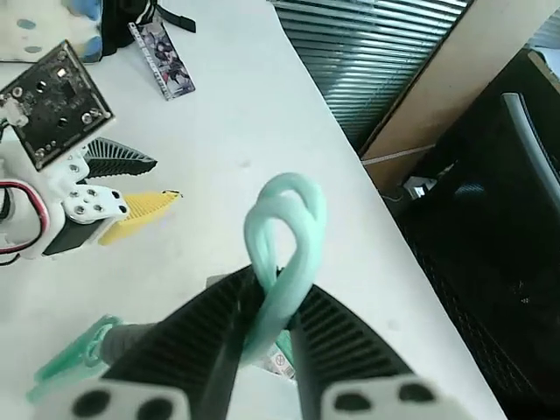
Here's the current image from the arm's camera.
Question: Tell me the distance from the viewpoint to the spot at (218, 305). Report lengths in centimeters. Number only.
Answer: 11.1

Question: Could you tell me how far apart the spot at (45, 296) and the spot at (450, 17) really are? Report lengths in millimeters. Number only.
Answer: 1087

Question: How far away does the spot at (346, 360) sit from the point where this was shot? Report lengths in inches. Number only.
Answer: 3.6

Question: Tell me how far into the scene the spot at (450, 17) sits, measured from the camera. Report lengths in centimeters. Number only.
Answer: 102.3

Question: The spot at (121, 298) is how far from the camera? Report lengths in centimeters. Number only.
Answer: 37.5

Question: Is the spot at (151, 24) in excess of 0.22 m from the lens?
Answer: Yes

